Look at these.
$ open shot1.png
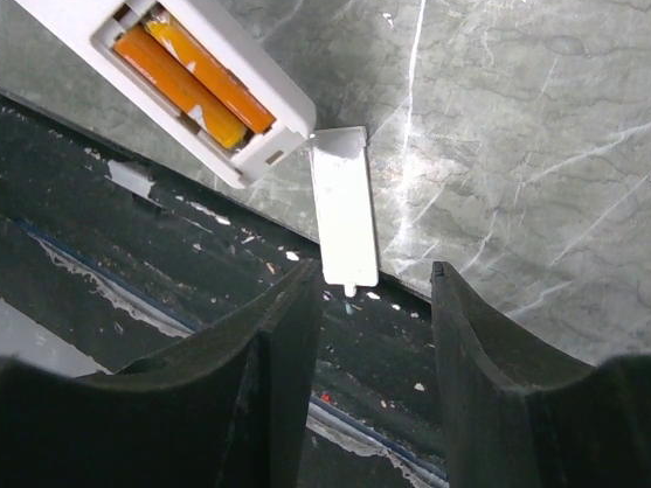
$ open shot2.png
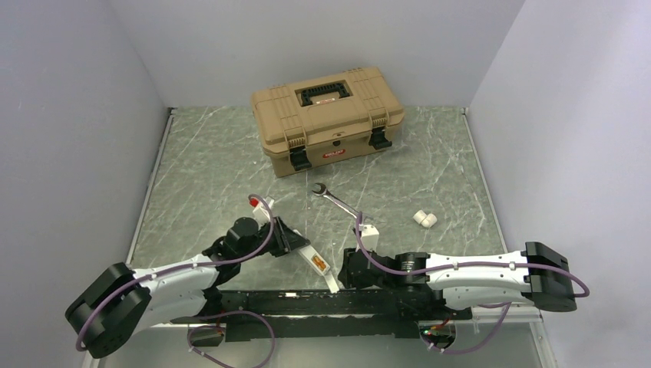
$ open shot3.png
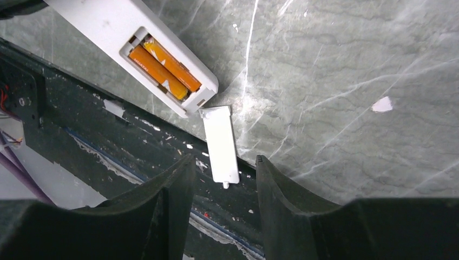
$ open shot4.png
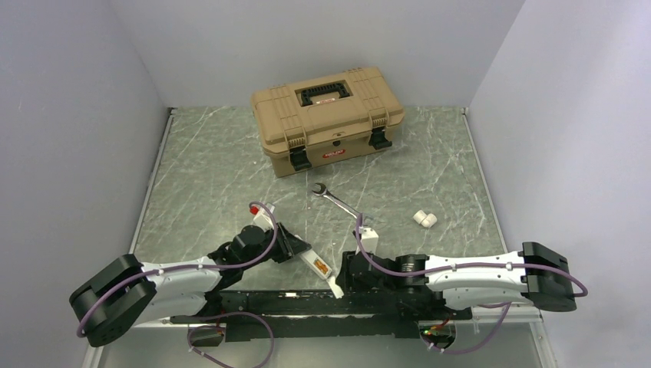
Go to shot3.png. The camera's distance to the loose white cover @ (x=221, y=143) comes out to 0.186 metres.
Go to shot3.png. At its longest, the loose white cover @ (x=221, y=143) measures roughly 0.067 metres.
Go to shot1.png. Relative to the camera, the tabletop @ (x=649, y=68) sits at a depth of 0.146 metres.
